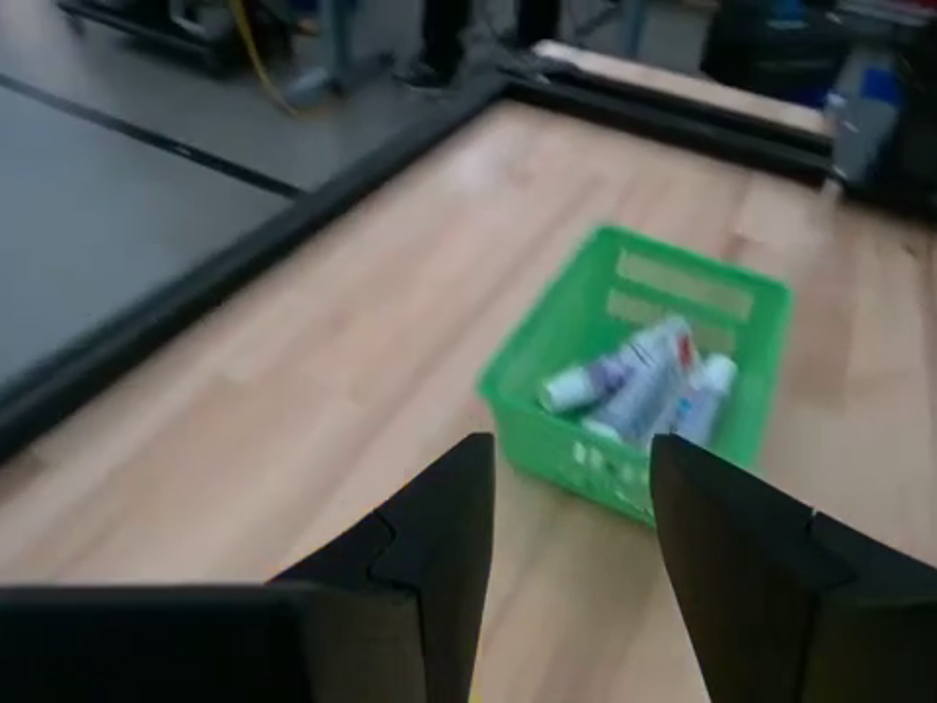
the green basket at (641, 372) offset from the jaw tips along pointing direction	0.200 metres
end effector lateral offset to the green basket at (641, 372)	0.051 metres right
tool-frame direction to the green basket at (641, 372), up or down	down
